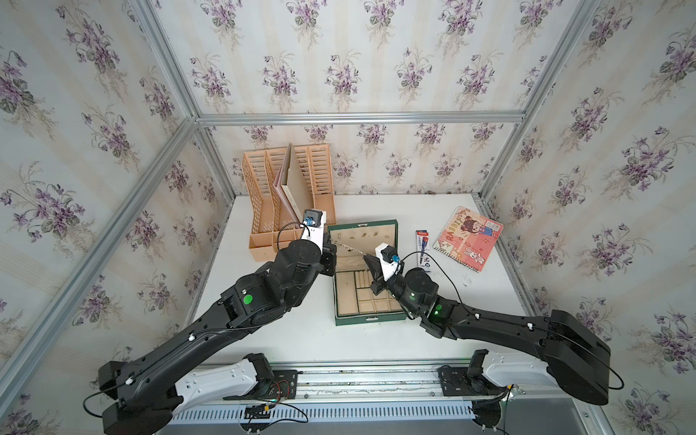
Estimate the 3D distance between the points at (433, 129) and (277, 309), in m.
0.91
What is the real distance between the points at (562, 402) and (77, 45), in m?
1.49
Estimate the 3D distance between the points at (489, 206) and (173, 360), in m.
1.29
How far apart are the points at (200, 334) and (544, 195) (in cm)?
108.5
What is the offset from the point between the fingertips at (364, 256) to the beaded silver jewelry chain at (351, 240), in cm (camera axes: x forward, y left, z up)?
13.2, 3.6, 3.4
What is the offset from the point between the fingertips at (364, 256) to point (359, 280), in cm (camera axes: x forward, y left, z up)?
14.8, 0.9, -10.2
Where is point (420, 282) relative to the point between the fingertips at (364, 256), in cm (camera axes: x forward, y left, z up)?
-17.2, -11.2, -3.5
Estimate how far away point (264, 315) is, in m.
0.42
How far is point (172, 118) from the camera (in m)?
0.86
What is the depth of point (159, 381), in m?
0.38
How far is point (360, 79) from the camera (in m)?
0.90
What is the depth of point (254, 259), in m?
0.99
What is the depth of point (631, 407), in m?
0.64
